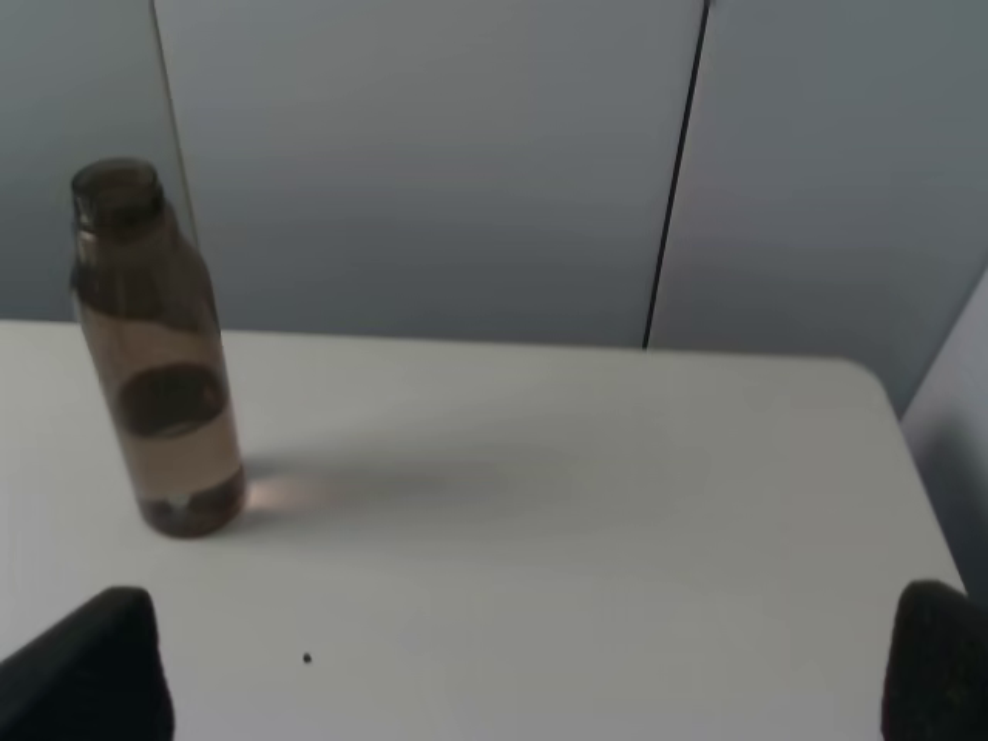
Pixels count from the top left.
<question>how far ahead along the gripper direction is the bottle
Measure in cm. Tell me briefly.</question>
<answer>33.4 cm or so.</answer>
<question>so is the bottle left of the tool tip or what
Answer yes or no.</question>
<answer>yes</answer>
